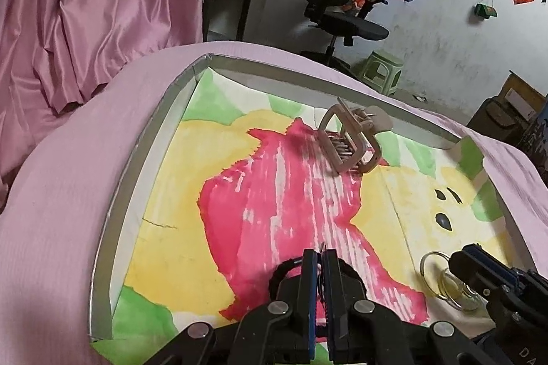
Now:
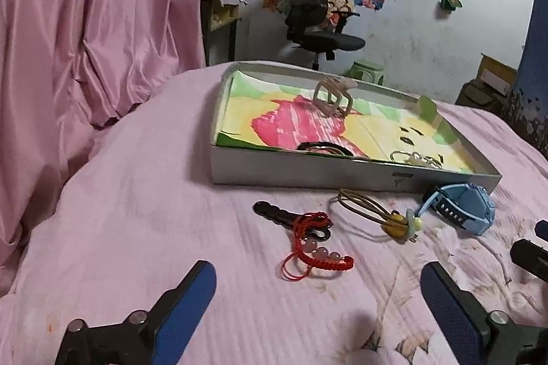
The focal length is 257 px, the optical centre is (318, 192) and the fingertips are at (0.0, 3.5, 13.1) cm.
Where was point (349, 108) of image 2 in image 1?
[373, 161]
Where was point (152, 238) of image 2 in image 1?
out of view
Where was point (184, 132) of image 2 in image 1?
[91, 207]
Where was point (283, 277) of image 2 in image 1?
out of view
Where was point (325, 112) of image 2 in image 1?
[333, 163]
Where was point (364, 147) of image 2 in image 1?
[386, 250]
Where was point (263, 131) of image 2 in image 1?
[217, 217]
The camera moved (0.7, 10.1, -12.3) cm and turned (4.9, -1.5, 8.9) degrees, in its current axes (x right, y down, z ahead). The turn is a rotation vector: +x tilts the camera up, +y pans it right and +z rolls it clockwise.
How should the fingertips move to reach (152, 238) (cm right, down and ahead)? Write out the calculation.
In image 1: out of view, so can't triangulate
Depth by eye ~ 13.5 cm
Right of the camera ~ -10.5 cm
Down from the camera ~ 2.9 cm
From the fingertips = (right, down, depth) - fingertips = (-10.5, 2.9, 13.5) - (0.0, 3.5, 13.1) = (-10.5, -0.6, 0.4) cm
Between the fingers? no
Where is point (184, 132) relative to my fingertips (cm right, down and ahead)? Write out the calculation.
In image 1: (91, 207)
Lens distortion: too large to triangulate
Depth by eye ~ 23.3 cm
Right of the camera ~ -13.7 cm
Down from the camera ~ -6.1 cm
From the fingertips = (right, down, depth) - fingertips = (-13.7, -6.1, 23.3) - (0.0, 3.5, 13.1) = (-13.7, -9.6, 10.2) cm
Between the fingers? no
